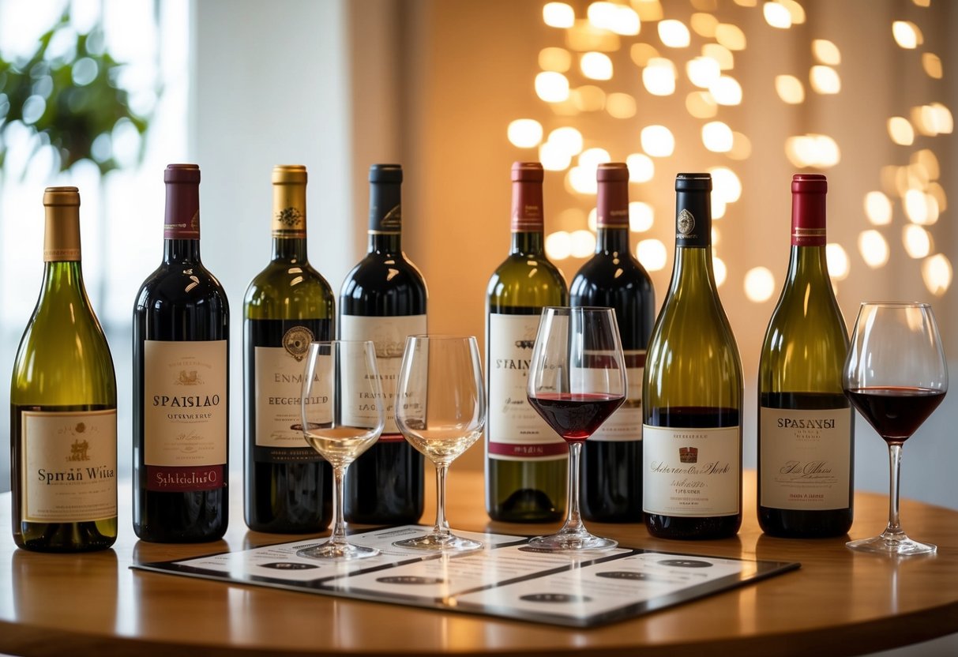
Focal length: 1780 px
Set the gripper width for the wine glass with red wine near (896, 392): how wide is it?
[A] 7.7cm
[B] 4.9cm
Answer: A
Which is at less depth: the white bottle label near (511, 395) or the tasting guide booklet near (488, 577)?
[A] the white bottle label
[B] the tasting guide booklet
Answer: B
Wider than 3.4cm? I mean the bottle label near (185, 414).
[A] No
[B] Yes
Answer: B
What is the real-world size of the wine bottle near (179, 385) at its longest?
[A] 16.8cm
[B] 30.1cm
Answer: B
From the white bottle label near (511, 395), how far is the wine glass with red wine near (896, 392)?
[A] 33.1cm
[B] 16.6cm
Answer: A
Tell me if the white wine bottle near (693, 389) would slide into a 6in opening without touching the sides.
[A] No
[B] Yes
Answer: B
